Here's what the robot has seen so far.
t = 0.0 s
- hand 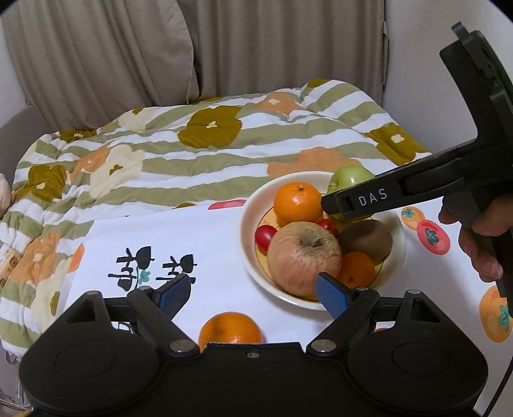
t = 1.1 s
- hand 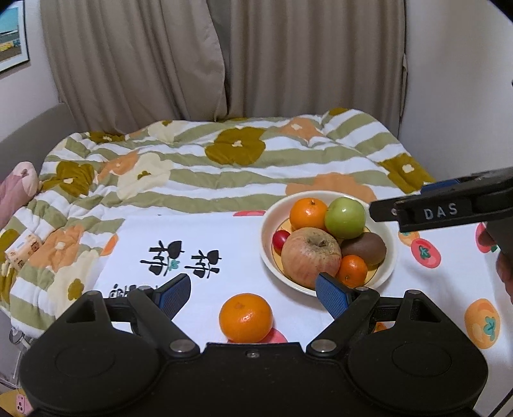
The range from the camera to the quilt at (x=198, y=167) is 884 mm.
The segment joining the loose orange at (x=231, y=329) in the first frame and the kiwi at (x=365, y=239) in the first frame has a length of 166 mm.
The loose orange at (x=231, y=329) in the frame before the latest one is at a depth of 187 mm.
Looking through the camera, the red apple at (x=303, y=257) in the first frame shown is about 198 mm away.
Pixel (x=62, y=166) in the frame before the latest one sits 814 mm from the camera.
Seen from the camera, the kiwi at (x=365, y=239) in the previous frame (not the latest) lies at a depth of 238 mm.
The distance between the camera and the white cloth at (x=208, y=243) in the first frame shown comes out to 304 mm.
